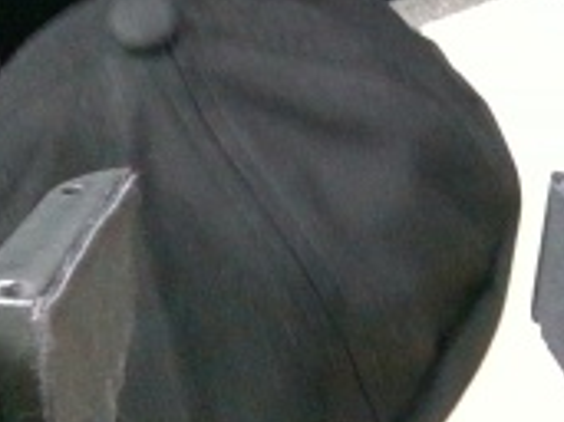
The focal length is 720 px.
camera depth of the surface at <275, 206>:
16.0 cm.
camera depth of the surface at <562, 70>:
52.0 cm.
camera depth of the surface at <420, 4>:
145.5 cm.
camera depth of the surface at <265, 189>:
16.0 cm.
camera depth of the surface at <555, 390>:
36.9 cm.
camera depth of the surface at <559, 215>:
9.4 cm.
